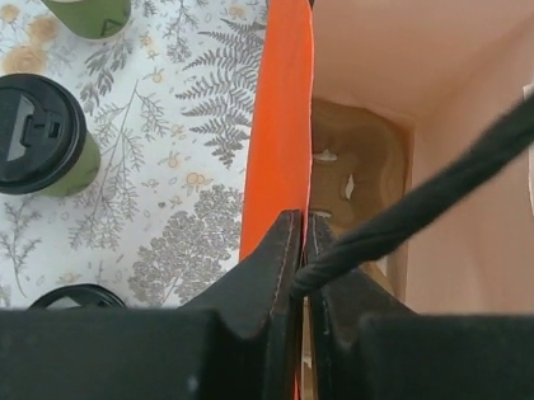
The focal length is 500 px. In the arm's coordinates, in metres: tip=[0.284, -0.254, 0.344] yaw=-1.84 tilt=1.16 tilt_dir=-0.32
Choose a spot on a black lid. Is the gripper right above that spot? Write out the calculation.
Black lid: at (19, 128)
Spot straight below the gripper: (263, 280)
Gap right in the picture ~ -0.181 m
Gap up in the picture ~ 0.096 m
Picture right, in the arm's axes = (cos(yaw), sin(yaw)) = (cos(-1.84), sin(-1.84)) = (-0.266, -0.964)
Picture up, in the arm's axes = (-sin(yaw), cos(yaw)) = (0.964, -0.266)
Move = gap right * picture right + gap up * picture up = -0.181 * (-0.266, -0.964) + 0.096 * (0.964, -0.266) = (0.141, 0.149) m
Goal = tip + move = (0.284, -0.254) + (0.141, 0.149) = (0.425, -0.105) m
Distance to move = sqrt(0.141**2 + 0.149**2) = 0.205 m
Lined up (within 0.02 m)? 0.205 >= 0.02, so no
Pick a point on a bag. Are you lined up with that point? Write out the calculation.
Bag: at (449, 6)
Spot straight below the gripper: (263, 280)
Gap right in the picture ~ 0.110 m
Gap up in the picture ~ 0.168 m
Picture right, in the arm's axes = (cos(yaw), sin(yaw)) = (cos(-1.84), sin(-1.84)) = (-0.266, -0.964)
Picture up, in the arm's axes = (-sin(yaw), cos(yaw)) = (0.964, -0.266)
Move = gap right * picture right + gap up * picture up = 0.110 * (-0.266, -0.964) + 0.168 * (0.964, -0.266) = (0.133, -0.151) m
Goal = tip + move = (0.284, -0.254) + (0.133, -0.151) = (0.417, -0.405) m
Distance to move = sqrt(0.133**2 + (-0.151)**2) = 0.201 m
Lined up (within 0.02 m)? 0.201 >= 0.02, so no
